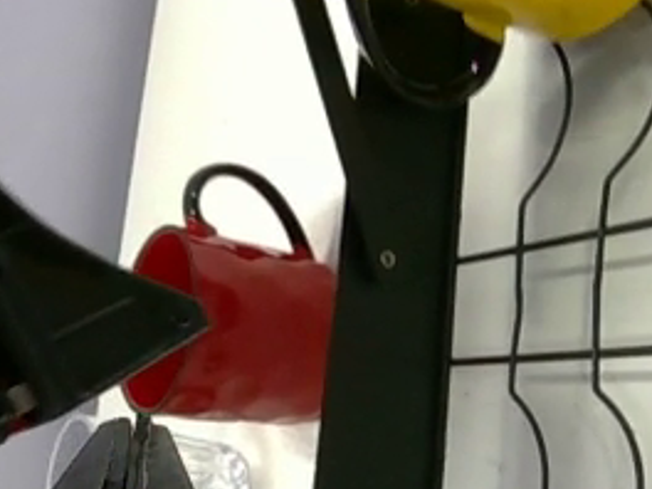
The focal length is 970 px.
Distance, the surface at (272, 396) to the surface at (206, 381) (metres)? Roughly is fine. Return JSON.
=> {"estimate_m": 0.03}
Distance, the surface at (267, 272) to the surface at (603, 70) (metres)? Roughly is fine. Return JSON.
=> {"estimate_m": 0.16}
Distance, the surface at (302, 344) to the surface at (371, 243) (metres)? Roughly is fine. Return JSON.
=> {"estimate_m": 0.11}
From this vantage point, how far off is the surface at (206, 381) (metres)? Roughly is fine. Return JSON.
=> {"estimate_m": 0.42}
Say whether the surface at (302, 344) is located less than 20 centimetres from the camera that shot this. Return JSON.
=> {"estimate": false}
